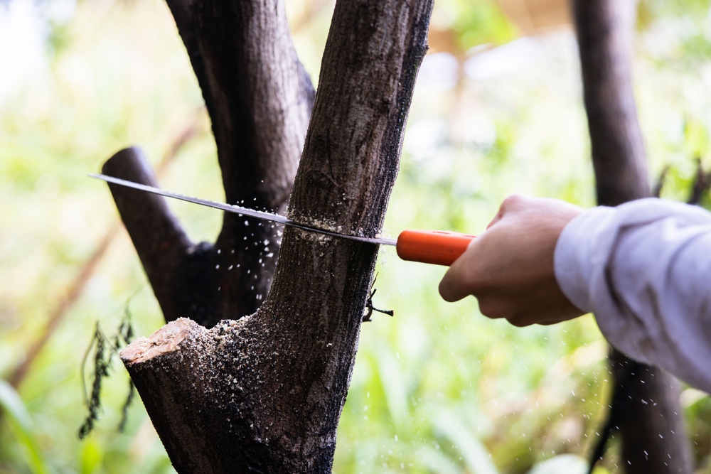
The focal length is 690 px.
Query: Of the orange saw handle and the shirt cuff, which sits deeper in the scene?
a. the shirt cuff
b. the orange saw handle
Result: b
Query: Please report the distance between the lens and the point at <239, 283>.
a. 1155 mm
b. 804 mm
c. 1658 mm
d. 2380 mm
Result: b
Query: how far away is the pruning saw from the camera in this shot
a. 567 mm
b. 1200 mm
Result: a
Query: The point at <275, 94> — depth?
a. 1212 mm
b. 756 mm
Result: b
